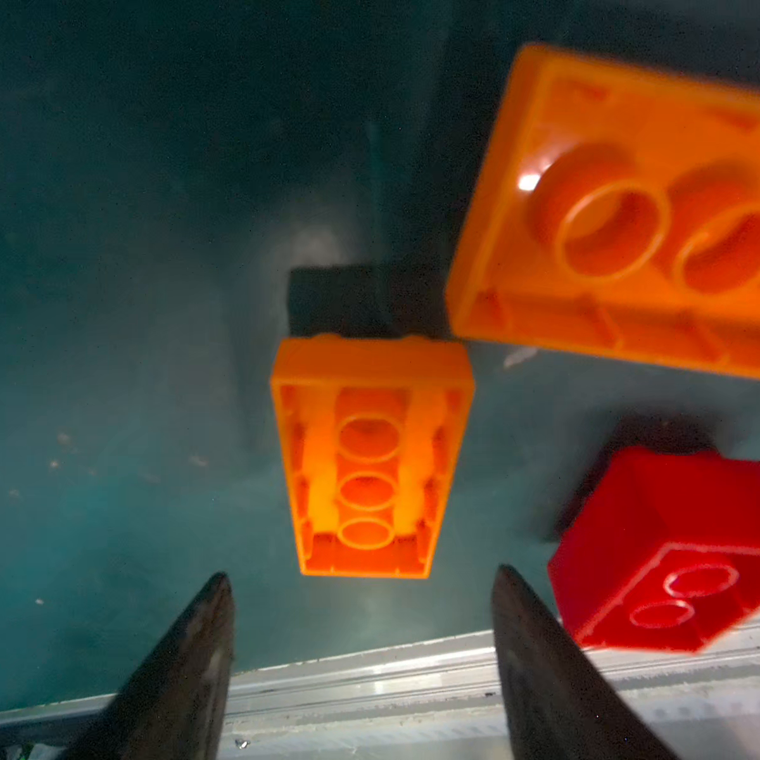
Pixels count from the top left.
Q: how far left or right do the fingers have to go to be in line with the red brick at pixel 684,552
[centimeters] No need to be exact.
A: Right 7 centimeters
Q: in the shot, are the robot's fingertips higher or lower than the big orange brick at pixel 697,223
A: Lower
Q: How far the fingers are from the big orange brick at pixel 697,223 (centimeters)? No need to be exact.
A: About 9 centimeters
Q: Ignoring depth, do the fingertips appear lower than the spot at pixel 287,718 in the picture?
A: No
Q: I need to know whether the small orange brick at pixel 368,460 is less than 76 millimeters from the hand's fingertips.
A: Yes
